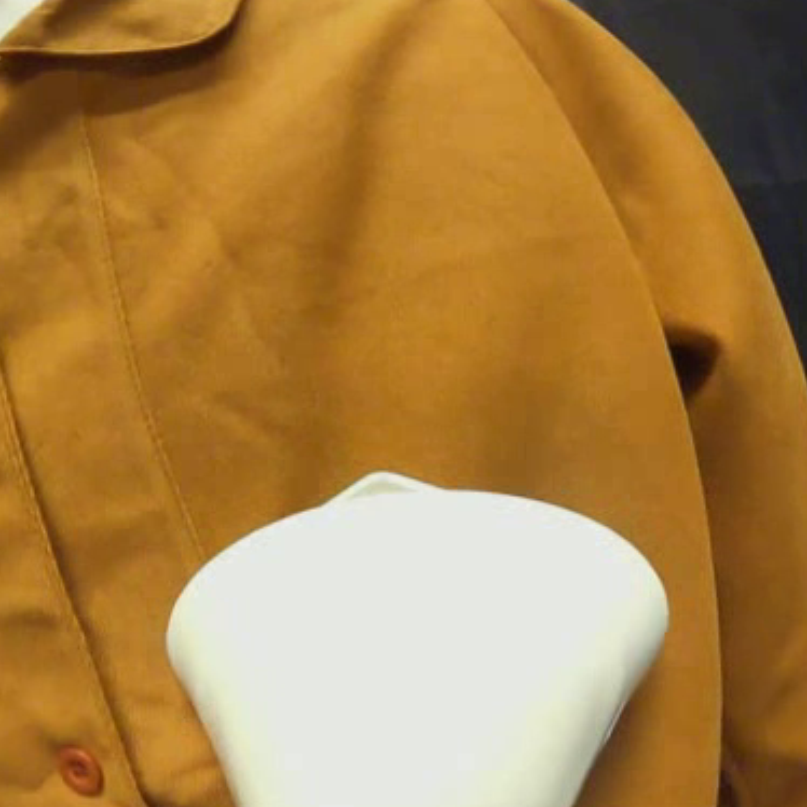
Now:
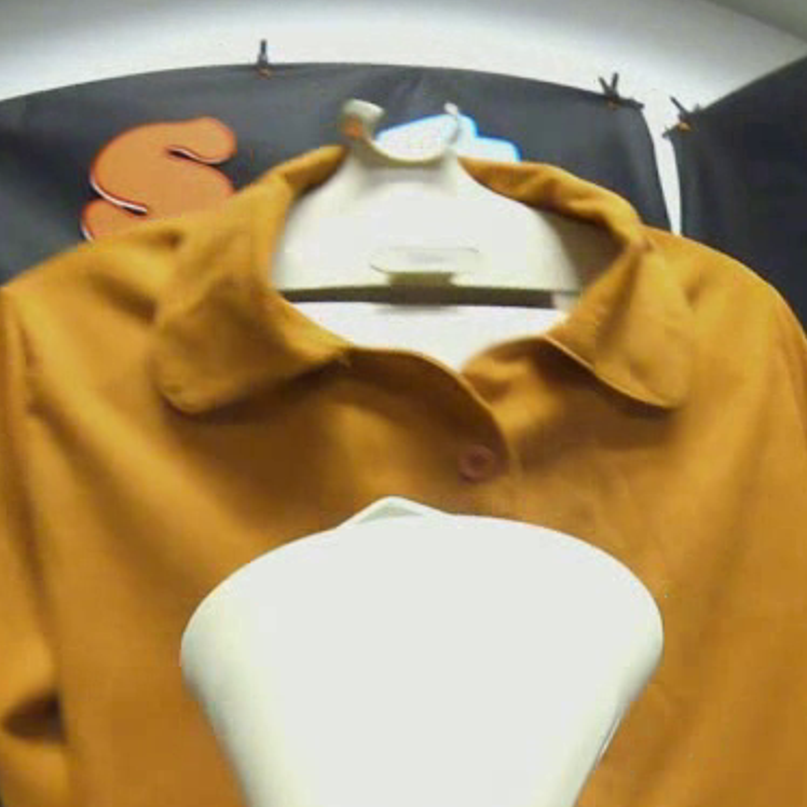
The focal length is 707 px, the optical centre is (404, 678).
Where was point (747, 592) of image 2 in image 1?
[398, 235]
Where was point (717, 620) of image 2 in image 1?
[336, 292]
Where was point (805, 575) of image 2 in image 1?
[540, 197]
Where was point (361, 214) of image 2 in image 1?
out of view
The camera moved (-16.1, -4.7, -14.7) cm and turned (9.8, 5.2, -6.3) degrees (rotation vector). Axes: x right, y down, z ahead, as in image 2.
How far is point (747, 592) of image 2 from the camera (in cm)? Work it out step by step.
In image 1: (398, 235)
Lens distortion: too large to triangulate
Depth: about 29.7 cm
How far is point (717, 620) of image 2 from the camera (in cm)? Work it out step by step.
In image 1: (336, 292)
Lens distortion: too large to triangulate
Depth: about 29.8 cm
